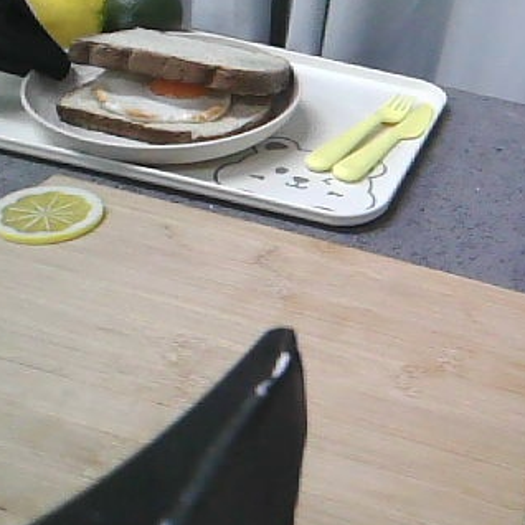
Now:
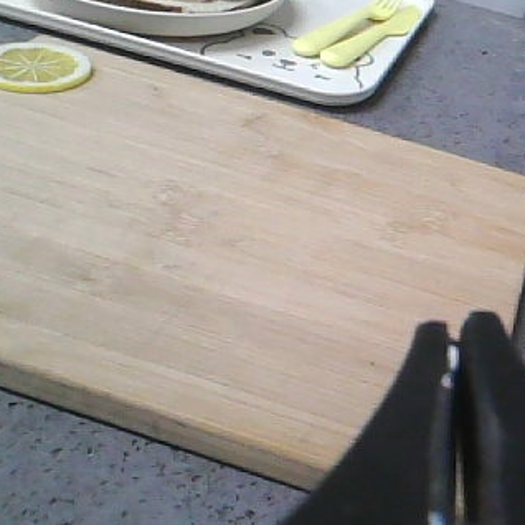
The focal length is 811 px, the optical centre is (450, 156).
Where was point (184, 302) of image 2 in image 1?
hidden
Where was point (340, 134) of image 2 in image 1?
[353, 264]
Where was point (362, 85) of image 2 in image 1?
[375, 199]
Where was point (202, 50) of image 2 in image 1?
[215, 174]
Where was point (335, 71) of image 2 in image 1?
[349, 186]
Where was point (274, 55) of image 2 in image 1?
[287, 172]
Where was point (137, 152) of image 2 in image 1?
[148, 304]
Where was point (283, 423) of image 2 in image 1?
out of view
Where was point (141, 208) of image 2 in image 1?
[150, 372]
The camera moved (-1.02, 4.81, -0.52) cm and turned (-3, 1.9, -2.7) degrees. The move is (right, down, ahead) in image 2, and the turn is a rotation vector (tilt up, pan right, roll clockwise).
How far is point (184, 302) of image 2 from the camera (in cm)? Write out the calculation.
Same point in image 1: hidden, so can't triangulate
Estimated depth ≈ 33.4 cm
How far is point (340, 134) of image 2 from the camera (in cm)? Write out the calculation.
Same point in image 1: (353, 264)
Lens distortion: small
Corrected for the turn = (353, 264) rotated by (3, -1.9, 2.7) degrees = (322, 216)
Shift in y = 216 − 134 = 82 px
Pixels from centre = 216 − 156 = 60 px
Depth = (focal length × move down − pixels from centre × move ahead) / shift = (811 × 4.81 − 60 × (-0.52)) / 82 = (3900.91 − (-31.2)) / 82 = 3932.11 / 82 = 48.0 cm
